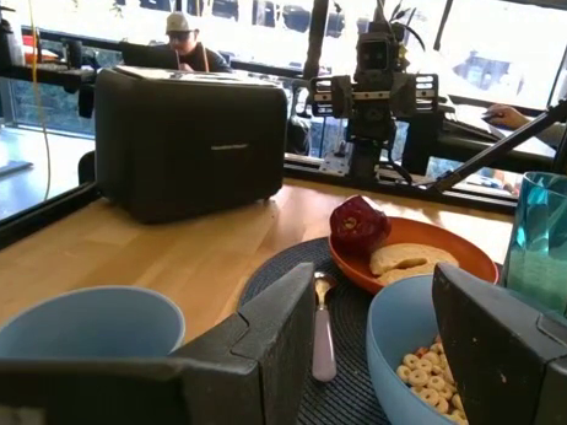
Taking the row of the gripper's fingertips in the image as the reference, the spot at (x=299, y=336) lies below it.
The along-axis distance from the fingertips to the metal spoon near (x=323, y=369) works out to 148 mm.
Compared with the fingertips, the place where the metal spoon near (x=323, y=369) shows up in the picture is lower.
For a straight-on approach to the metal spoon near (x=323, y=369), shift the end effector 21 mm to the left and 165 mm down.
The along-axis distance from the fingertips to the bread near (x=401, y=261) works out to 308 mm.
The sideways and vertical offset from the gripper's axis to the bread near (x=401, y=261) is 63 mm to the right and 155 mm down.
